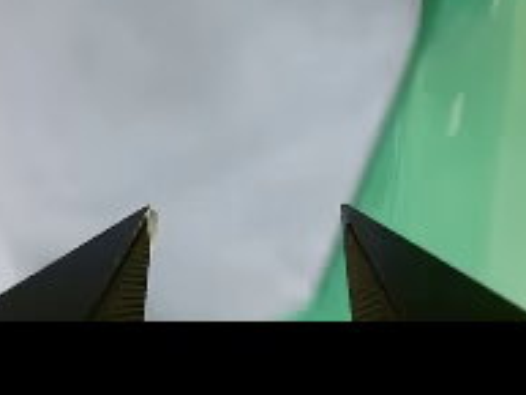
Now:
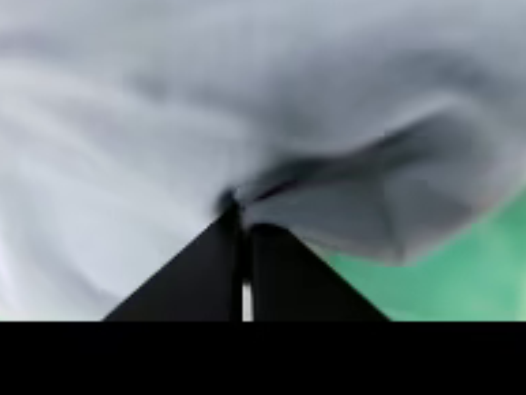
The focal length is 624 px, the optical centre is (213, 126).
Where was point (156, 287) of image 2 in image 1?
on the gripper
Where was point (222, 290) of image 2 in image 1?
on the gripper
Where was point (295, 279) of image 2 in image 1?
on the gripper
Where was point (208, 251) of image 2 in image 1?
on the gripper
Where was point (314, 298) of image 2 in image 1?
on the gripper
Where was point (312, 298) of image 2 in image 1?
on the gripper
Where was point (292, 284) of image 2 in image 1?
on the gripper
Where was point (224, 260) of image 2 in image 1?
on the gripper
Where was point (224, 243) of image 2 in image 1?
on the gripper
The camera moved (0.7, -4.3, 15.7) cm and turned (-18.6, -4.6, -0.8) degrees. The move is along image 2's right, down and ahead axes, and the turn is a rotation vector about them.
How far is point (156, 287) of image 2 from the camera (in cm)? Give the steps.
Same point in image 1: it moves with the camera, so can't triangulate
Depth by eye ≈ 11.7 cm
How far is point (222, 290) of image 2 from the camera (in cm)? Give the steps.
Same point in image 1: it moves with the camera, so can't triangulate
Depth by eye ≈ 11.7 cm
